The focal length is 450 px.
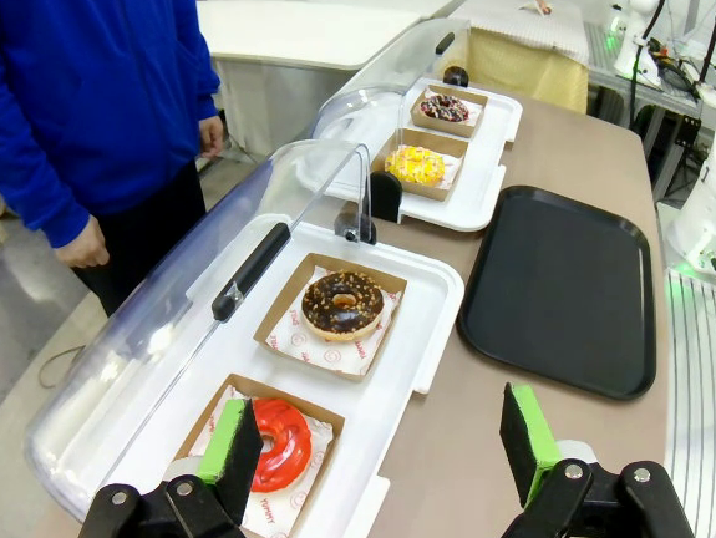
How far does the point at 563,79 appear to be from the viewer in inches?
47.44

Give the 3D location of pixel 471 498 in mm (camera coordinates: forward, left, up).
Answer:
(386, -110, -220)

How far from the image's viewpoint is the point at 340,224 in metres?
0.566

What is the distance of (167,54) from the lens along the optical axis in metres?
0.668

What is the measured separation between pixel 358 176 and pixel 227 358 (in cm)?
25.2

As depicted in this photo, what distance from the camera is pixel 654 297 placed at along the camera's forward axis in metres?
0.548

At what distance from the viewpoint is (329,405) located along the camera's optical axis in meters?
0.452

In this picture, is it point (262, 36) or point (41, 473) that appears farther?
point (262, 36)

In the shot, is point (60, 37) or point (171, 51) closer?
point (60, 37)

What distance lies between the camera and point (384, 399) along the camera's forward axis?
1.499ft

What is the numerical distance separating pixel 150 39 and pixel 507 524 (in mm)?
821

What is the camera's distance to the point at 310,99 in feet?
4.533

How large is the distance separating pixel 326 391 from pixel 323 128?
31.1 centimetres

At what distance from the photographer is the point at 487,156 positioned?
2.511 feet

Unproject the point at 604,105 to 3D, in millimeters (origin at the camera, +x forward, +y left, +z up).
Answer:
(1656, -1065, 701)

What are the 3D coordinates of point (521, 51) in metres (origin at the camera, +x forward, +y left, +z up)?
(1.243, -0.516, 0.680)

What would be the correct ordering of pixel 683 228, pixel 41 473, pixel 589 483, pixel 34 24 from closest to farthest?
1. pixel 589 483
2. pixel 41 473
3. pixel 34 24
4. pixel 683 228

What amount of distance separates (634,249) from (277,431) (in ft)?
1.946

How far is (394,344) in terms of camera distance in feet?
1.654

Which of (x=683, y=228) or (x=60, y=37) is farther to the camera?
(x=683, y=228)

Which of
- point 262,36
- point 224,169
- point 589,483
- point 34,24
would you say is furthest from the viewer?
point 224,169

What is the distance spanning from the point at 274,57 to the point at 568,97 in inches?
34.97

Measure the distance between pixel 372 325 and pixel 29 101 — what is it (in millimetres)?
592
